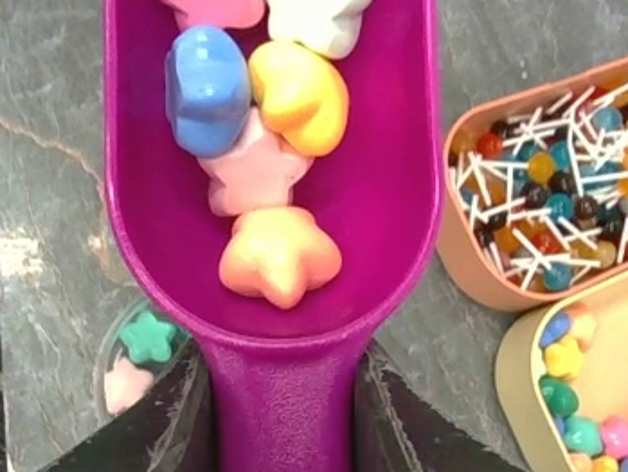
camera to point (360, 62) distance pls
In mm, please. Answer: 157 millimetres from the camera.
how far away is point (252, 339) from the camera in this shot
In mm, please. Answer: About 121 millimetres.
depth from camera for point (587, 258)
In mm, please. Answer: 402 millimetres from the camera.
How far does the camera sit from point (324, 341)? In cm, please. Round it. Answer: Approximately 12 centimetres.
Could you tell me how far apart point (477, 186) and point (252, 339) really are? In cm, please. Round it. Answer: Straight line: 30 centimetres.
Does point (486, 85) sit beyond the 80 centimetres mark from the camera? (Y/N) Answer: N
